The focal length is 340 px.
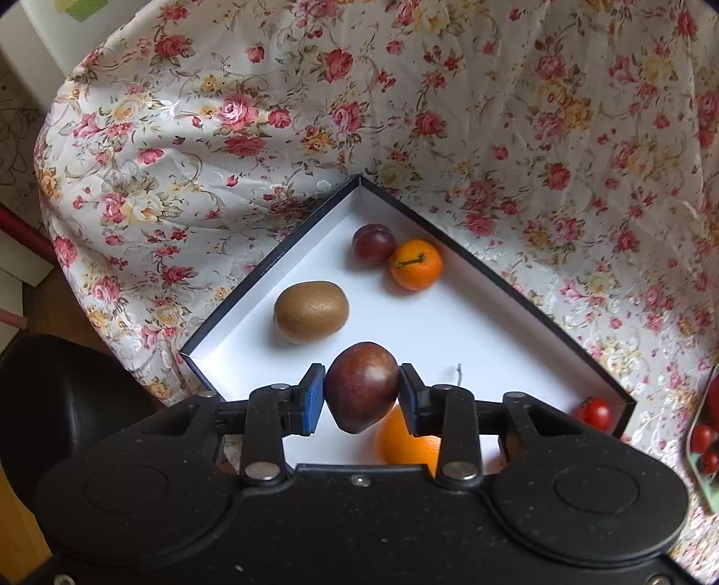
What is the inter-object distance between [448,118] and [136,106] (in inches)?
9.19

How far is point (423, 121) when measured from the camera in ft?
0.797

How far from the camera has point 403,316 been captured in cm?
27.5

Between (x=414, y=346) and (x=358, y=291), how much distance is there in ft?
0.214

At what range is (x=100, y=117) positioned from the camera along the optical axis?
0.156 metres

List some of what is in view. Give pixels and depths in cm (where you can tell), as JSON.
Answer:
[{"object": "large orange", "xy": [407, 443]}, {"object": "tomato", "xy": [594, 413], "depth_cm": 21.5}, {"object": "kiwi", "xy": [311, 312], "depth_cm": 23.4}, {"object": "white box", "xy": [450, 324], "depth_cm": 27.1}, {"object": "dark red plum", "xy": [362, 387], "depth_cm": 12.6}, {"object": "small mandarin", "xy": [416, 264], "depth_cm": 25.8}]

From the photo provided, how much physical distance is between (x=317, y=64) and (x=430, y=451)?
25.0 centimetres

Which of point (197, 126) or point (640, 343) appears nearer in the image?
point (197, 126)

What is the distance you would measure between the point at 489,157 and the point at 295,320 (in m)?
0.201

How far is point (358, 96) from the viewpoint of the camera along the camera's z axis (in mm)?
224

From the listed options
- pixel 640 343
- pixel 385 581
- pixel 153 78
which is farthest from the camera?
pixel 640 343

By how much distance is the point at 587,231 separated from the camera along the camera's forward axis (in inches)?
10.39

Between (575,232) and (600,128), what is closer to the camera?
(600,128)

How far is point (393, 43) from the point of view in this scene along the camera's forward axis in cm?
19.4

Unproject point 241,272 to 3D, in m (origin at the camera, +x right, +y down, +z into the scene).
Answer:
(-0.113, -0.019, 0.298)

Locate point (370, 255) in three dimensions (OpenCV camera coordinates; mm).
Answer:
(6, -30, 271)

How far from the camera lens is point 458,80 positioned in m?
0.210

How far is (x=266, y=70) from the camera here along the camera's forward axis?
6.91 inches
